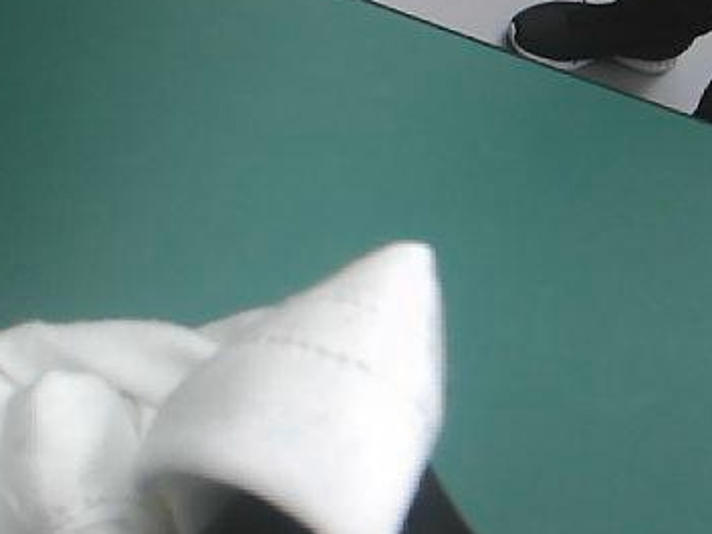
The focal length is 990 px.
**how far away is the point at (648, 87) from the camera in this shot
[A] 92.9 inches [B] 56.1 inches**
B

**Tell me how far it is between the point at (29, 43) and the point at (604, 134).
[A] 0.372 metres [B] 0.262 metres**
B

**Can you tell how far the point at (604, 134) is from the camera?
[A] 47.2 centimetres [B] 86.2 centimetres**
A

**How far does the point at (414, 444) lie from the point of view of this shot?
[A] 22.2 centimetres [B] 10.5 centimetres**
B

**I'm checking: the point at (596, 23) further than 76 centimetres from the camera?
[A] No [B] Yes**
B

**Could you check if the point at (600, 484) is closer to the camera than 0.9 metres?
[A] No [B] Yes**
B

